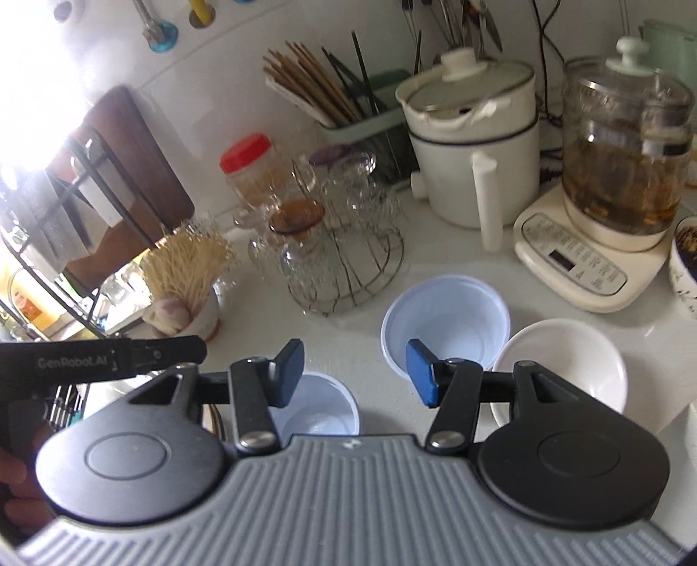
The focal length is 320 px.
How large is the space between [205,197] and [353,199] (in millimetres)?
358

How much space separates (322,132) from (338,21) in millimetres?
202

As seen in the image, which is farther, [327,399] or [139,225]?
[139,225]

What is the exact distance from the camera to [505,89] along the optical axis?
26.0cm

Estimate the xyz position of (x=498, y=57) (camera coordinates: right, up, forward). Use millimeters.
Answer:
(236, 339, 401)

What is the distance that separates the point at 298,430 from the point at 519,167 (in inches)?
14.98

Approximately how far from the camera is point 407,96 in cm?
34.2

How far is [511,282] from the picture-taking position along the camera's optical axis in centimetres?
33.2

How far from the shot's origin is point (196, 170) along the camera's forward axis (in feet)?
1.756

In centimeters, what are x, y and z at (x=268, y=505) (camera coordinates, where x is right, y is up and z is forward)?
(-1.3, -3.7, 3.8)

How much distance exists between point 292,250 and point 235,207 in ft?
1.093

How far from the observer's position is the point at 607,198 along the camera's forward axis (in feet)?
0.788

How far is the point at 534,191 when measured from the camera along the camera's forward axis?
0.361 meters

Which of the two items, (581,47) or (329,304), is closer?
(329,304)

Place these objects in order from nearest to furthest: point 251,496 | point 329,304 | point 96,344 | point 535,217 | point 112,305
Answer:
point 251,496
point 96,344
point 535,217
point 329,304
point 112,305

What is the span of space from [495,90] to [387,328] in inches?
10.39

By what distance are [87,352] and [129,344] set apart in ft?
0.093

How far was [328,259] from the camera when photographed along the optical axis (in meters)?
0.347

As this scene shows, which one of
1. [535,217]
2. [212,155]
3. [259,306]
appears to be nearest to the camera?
[535,217]

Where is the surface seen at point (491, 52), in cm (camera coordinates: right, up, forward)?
(22.2, 34.3, 39.5)

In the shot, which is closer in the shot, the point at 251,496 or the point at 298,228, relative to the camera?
the point at 251,496

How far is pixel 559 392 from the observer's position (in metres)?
0.067

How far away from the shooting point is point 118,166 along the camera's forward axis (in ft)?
1.349
